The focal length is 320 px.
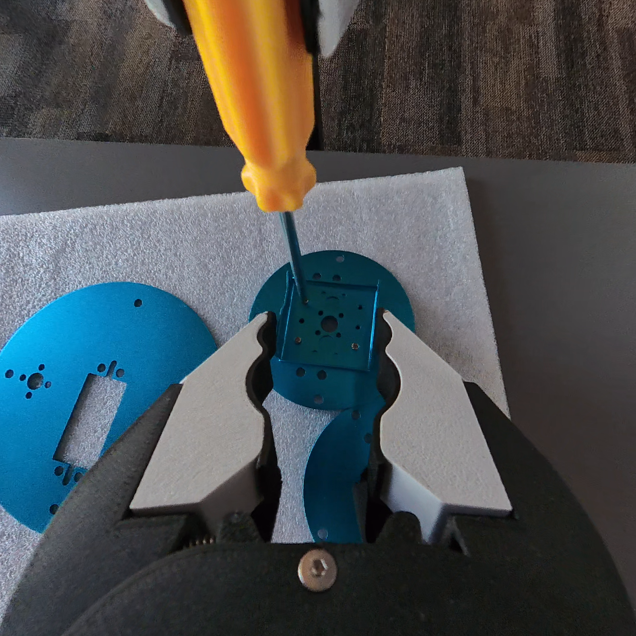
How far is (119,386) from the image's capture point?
15.9 cm

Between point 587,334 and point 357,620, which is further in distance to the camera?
point 587,334

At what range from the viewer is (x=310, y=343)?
15.4 cm

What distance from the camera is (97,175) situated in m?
0.203

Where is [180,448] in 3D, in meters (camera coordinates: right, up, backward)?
(-0.031, -0.031, -0.073)

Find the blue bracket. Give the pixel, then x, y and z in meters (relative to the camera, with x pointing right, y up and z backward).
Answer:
[329, 325], at (0.006, -0.006, -0.157)

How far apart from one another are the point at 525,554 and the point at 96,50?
1784 mm

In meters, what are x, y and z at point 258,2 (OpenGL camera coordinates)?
(-0.007, 0.039, -0.045)

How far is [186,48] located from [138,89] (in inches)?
9.02

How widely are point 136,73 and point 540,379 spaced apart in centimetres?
157.6

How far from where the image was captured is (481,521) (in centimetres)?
5.6

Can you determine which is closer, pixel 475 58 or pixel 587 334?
pixel 587 334

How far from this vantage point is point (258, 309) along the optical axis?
0.162 meters

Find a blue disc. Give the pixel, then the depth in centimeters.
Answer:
(393,293), 15.8 centimeters

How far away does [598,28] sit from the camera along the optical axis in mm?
1144

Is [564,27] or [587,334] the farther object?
[564,27]

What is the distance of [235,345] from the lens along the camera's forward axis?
110 mm

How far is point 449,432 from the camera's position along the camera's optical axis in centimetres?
7.4

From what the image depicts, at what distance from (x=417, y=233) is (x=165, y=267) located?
5.25 inches
